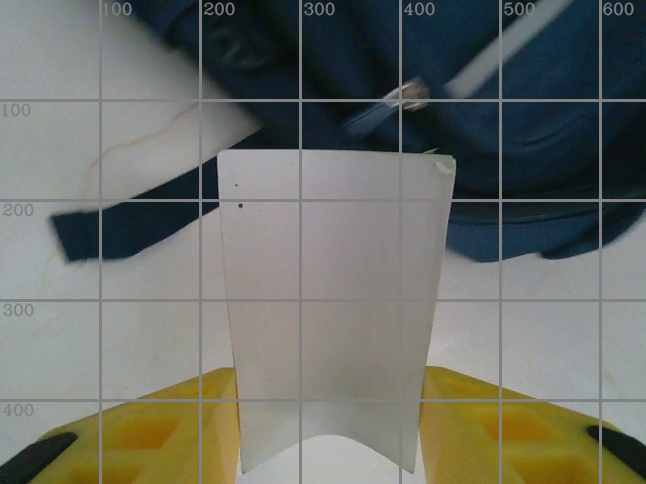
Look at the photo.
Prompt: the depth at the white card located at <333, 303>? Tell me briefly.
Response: 8.4 cm or so.

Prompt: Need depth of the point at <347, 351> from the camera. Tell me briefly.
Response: 8.7 cm from the camera.

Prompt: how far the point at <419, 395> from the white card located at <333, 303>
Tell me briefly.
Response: Just about 2.9 cm.

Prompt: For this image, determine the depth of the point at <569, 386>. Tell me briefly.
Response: It's about 30.3 cm away.

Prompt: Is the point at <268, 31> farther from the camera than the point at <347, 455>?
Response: No.

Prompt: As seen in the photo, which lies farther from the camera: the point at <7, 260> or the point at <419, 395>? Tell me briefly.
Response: I think the point at <7, 260>.

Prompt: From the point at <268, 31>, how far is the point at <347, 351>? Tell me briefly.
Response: I get 14.5 cm.

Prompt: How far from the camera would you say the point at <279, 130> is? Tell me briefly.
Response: Close to 18.3 cm.

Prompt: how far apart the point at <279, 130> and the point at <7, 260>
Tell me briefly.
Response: roughly 14.2 cm

